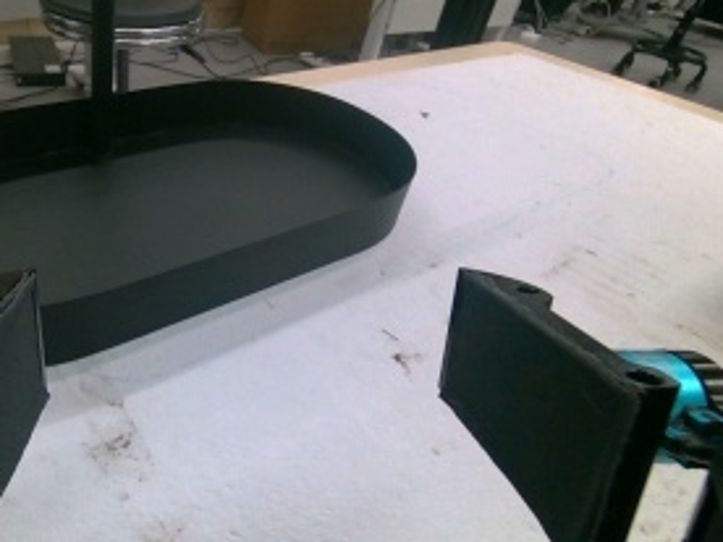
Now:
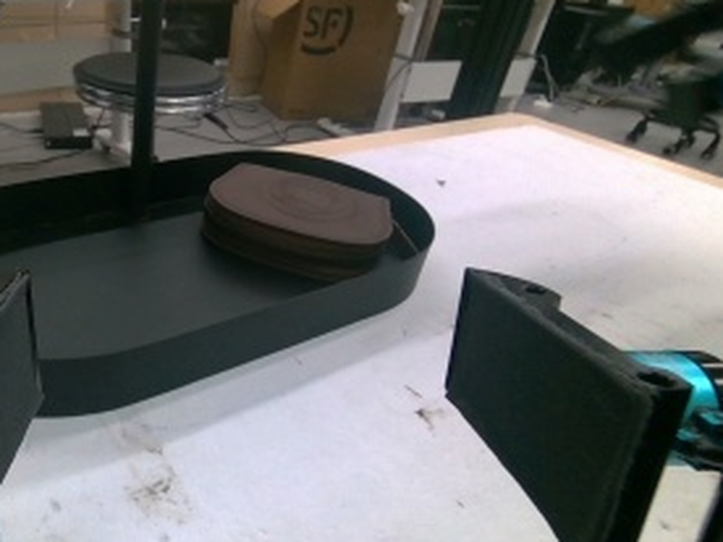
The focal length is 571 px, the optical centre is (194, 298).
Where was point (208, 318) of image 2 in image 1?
[175, 261]
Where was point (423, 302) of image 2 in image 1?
[402, 240]
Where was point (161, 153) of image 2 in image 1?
[131, 86]
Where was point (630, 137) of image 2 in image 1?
[616, 69]
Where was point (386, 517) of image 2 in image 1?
[359, 467]
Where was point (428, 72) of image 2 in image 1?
[414, 1]
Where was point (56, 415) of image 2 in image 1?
hidden
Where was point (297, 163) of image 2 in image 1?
[272, 93]
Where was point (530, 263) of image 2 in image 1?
[514, 198]
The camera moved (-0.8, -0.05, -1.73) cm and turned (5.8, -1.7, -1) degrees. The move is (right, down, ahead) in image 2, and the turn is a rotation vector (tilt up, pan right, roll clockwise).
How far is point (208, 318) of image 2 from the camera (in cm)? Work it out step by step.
Match in image 1: (175, 261)
Lens distortion: small
With the camera's turn undone = (175, 261) rotated by (-5.8, 1.7, 1) degrees = (192, 319)
Parallax in x = 192 - 208 = -16 px
Pixels from centre = 192 - 194 = -2 px
Depth = (focal length * move right - pixels from centre * move ahead) / parallax = (571 * (-0.8) - (-2) * (-1.73)) / (-16) = (-456.8 - 3.46) / (-16) = -460.26 / (-16) = 28.8 cm
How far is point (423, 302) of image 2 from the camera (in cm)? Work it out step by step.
Match in image 1: (402, 240)
Lens distortion: small
With the camera's turn undone = (402, 240) rotated by (-5.8, 1.7, 1) degrees = (421, 301)
Parallax in x = 421 - 423 = -2 px, too small to triangulate
Depth ~ 31.5 cm
